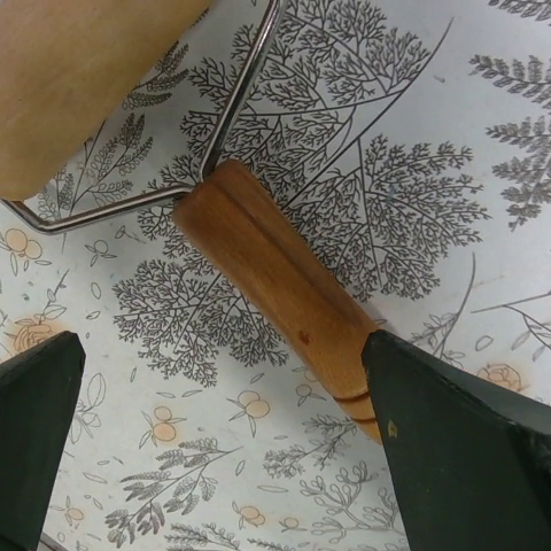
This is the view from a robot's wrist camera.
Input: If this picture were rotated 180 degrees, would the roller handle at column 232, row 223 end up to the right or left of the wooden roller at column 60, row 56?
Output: left
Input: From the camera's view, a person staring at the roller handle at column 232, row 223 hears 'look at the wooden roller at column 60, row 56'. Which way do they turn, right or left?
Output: left
